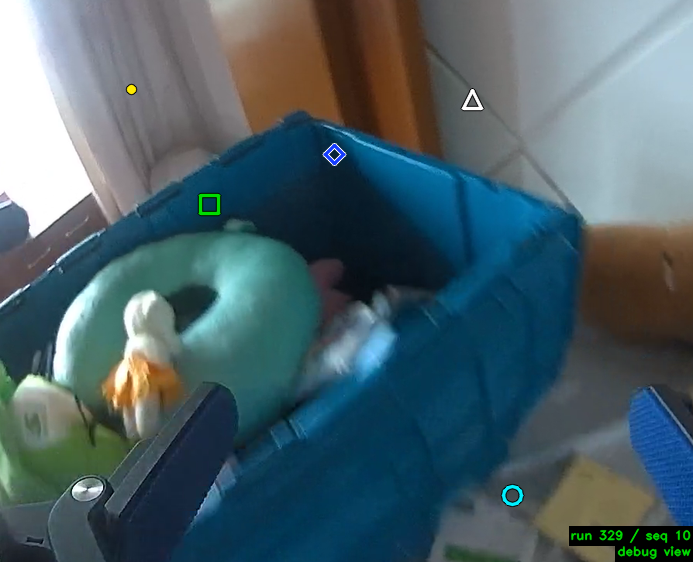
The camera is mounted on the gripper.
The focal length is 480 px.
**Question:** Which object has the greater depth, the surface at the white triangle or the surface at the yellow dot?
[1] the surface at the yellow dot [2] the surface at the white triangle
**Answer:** 1

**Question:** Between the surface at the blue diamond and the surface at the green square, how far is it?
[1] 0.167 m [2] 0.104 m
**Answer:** 1

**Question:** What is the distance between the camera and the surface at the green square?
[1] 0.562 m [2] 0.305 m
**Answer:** 1

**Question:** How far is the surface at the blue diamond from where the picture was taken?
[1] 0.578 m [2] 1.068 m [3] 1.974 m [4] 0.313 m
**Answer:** 1

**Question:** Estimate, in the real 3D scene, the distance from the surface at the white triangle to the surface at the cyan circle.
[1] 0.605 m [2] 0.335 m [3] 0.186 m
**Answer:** 1

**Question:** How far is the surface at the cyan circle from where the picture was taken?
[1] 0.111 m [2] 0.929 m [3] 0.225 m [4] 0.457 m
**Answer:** 4

